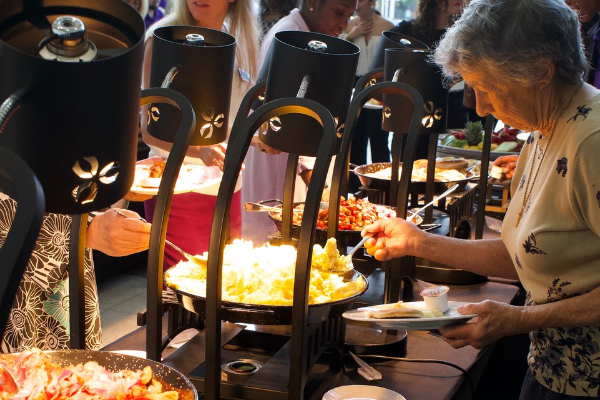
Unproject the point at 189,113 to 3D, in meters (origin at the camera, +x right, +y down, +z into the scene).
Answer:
(-0.19, -0.15, 1.52)

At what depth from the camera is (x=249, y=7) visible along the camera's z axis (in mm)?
3204

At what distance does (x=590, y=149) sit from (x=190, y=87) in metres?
0.83

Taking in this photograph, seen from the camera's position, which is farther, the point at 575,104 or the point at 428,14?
the point at 428,14

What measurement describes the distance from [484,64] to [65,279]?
42.4 inches

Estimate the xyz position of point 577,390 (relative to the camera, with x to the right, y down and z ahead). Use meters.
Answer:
(0.54, 0.37, 1.65)

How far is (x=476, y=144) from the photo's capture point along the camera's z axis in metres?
4.67

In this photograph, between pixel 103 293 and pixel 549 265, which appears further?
pixel 103 293

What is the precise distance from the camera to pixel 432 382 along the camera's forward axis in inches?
75.7

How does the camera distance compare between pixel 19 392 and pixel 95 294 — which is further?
pixel 95 294

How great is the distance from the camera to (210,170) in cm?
286

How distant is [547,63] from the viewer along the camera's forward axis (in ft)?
5.25

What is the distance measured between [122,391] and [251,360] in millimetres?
615

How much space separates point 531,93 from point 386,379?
71cm

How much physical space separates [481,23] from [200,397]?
85cm

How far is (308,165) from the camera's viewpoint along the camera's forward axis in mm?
3998

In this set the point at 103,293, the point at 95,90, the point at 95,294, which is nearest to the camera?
the point at 95,90

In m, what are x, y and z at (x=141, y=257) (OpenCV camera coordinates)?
(-1.03, 0.37, 5.56)

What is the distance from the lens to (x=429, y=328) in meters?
1.59

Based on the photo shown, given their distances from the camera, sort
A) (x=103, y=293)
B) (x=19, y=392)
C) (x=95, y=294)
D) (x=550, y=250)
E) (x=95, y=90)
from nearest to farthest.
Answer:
(x=95, y=90), (x=19, y=392), (x=550, y=250), (x=95, y=294), (x=103, y=293)

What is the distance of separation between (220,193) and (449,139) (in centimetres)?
387

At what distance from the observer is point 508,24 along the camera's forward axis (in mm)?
1581

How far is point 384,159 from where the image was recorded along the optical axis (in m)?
7.72
